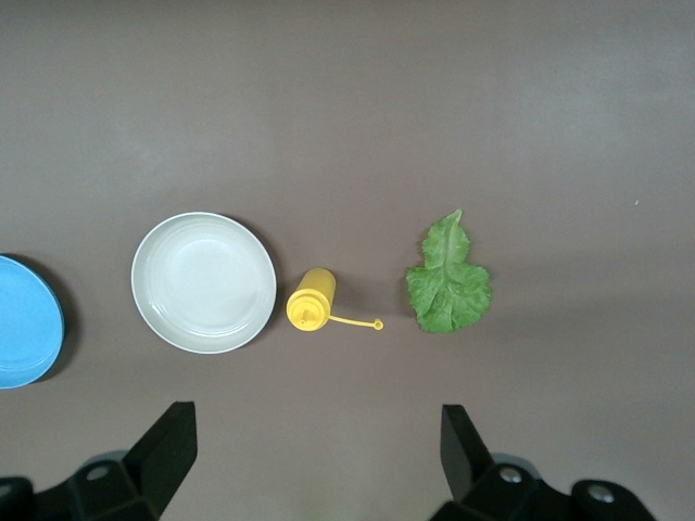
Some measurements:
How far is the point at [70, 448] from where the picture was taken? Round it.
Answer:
~64 centimetres
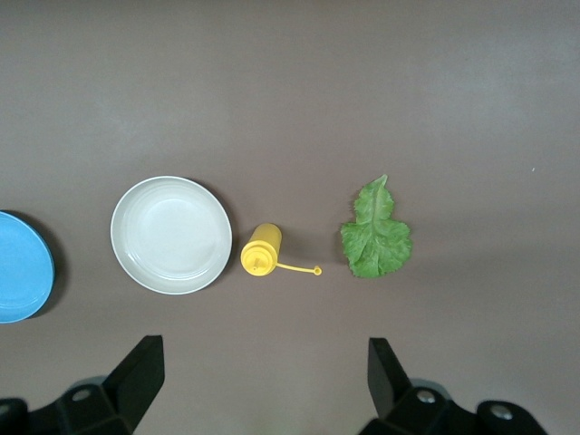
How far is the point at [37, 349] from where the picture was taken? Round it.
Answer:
~64 centimetres
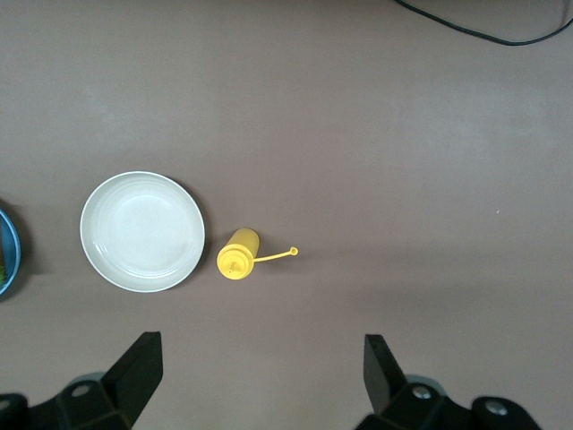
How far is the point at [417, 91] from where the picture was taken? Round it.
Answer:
~57 centimetres
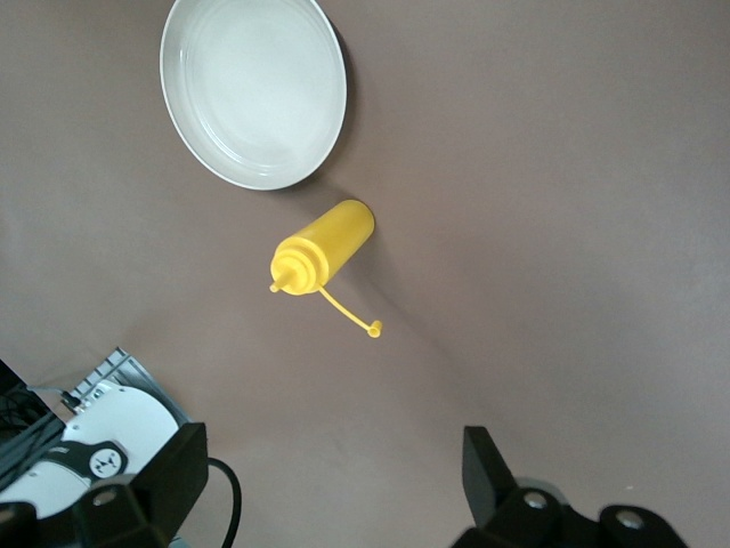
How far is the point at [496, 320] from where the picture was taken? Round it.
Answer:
~47 centimetres
